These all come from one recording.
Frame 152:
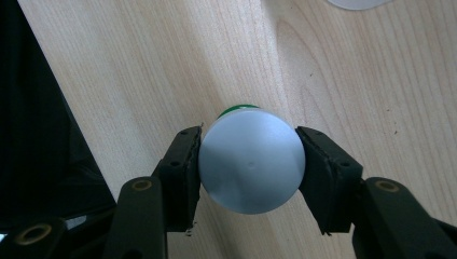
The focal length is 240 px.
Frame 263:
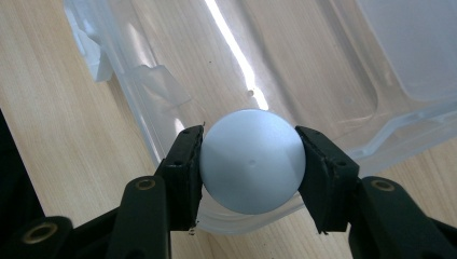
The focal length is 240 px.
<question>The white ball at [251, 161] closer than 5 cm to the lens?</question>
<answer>no</answer>
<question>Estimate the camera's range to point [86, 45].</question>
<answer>Depth: 16.9 cm.</answer>
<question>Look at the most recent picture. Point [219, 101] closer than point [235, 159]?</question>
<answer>no</answer>
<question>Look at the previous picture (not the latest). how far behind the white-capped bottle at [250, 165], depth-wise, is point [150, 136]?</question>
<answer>6.0 cm.</answer>
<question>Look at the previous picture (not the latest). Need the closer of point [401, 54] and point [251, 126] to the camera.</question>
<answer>Point [251, 126] sits closer.</answer>
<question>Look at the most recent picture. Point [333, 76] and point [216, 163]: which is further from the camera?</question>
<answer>Point [333, 76], it's more distant.</answer>
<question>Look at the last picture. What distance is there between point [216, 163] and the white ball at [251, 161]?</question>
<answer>Estimated: 1.2 cm.</answer>
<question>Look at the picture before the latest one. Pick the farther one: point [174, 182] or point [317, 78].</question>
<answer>It's point [317, 78].</answer>
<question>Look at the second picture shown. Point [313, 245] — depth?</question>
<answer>Roughly 21.0 cm.</answer>
